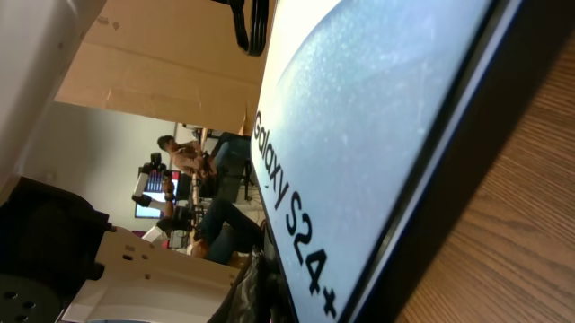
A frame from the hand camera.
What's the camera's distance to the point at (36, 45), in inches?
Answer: 5.6 in
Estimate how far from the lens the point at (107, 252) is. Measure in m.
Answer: 0.232 m
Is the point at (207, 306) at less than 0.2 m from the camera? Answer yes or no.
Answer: no
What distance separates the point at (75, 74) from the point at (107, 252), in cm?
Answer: 66.4 cm
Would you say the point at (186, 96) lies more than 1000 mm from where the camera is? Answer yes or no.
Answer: no
